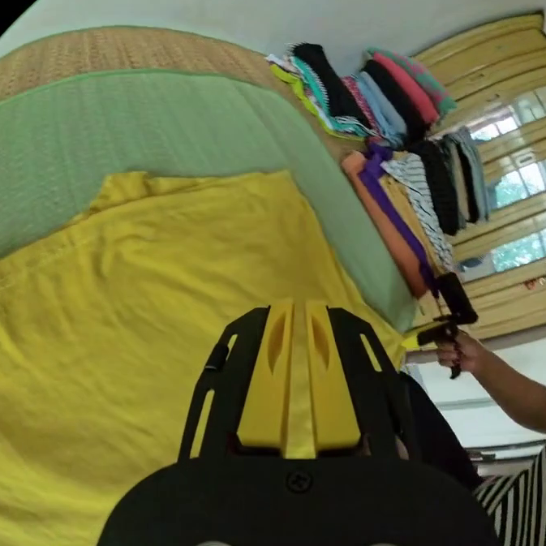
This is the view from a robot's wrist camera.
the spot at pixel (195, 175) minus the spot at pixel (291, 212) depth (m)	-0.063
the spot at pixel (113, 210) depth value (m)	0.186
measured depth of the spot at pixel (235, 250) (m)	0.254
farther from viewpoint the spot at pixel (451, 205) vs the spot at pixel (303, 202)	spot at pixel (451, 205)
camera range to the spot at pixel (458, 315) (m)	0.356
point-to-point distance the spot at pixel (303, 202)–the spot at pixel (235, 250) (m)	0.165
